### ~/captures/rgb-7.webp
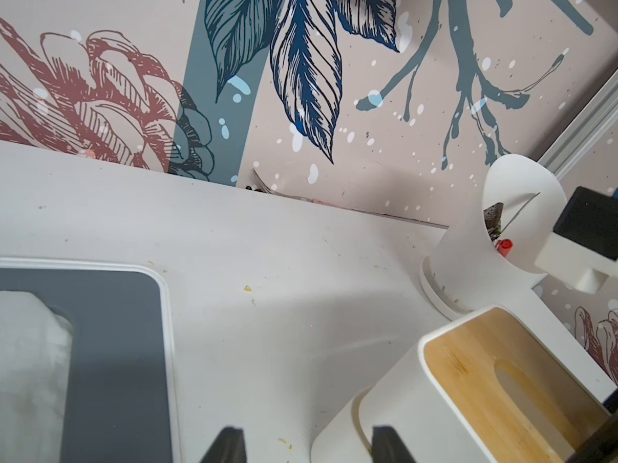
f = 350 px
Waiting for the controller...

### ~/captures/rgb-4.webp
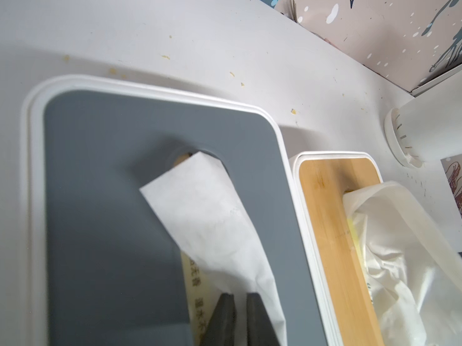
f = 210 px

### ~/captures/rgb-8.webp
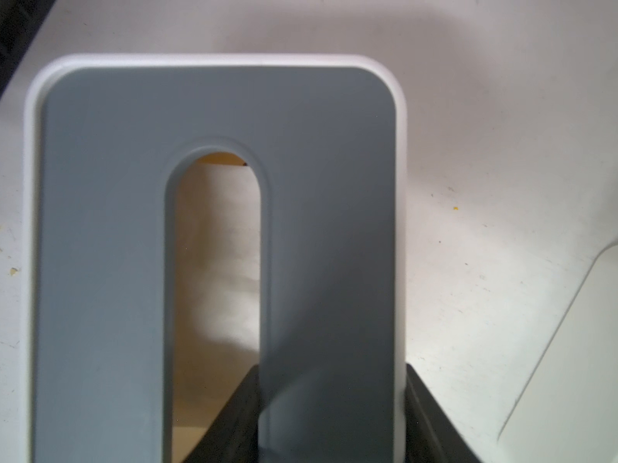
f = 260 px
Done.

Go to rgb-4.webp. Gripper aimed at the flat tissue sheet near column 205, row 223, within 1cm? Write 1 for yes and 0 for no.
0
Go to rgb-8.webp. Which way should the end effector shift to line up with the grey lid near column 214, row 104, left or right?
Left.
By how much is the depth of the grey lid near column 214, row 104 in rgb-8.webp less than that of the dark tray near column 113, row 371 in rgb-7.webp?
14.4cm.
